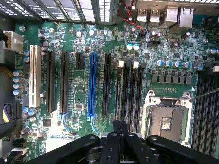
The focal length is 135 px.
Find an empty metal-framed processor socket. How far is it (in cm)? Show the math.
Location: (167, 117)
Endpoints: (142, 115), (190, 119)
Size in the image = √((190 − 142)² + (119 − 115)²) = 48 px
Real size ≈ 7.8 cm
Distance from the camera = focal length × real size ÷ size in the image = 135 × 7.8 ÷ 48 = 21.9 cm
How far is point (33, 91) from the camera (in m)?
0.186
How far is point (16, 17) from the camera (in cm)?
18.6
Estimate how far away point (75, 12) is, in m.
0.171
